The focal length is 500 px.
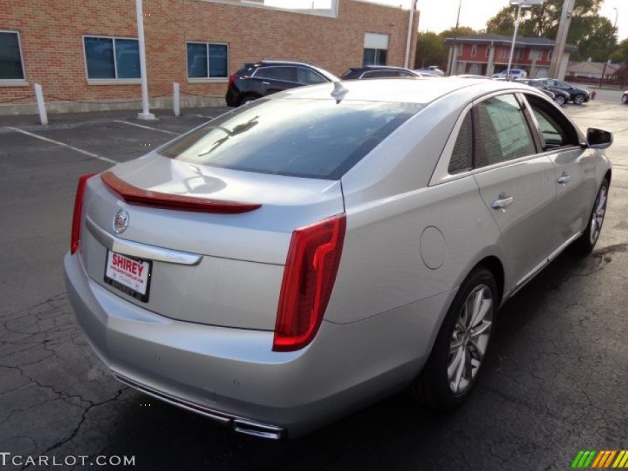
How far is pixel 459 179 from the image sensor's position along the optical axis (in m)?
2.54

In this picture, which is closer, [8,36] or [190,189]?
[190,189]

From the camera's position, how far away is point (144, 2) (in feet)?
54.5

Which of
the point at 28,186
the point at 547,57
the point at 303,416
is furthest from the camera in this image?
the point at 547,57

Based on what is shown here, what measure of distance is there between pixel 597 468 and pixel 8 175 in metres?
8.16

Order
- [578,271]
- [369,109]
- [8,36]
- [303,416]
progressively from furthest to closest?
[8,36], [578,271], [369,109], [303,416]

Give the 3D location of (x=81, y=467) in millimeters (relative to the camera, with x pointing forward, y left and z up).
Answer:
(2293, 1053, -1051)

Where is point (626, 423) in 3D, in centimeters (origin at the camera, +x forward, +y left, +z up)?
(266, -164, -99)

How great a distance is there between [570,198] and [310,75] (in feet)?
40.6

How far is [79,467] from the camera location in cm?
229

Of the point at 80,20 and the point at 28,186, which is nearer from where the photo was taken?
the point at 28,186

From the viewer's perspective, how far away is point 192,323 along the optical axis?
1956 millimetres

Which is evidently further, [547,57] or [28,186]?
[547,57]

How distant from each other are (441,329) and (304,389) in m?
0.85

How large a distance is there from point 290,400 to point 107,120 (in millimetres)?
14220

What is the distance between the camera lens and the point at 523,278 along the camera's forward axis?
3.32 metres

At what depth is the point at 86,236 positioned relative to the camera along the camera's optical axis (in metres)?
2.44

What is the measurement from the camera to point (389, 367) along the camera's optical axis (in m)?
2.14

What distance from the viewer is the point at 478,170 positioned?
271 centimetres

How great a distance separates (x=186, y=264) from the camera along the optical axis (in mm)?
1933

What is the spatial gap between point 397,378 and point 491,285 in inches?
35.8

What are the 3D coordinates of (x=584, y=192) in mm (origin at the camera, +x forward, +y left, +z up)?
(4161, -2229, 358)

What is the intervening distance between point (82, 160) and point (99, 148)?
1203 mm
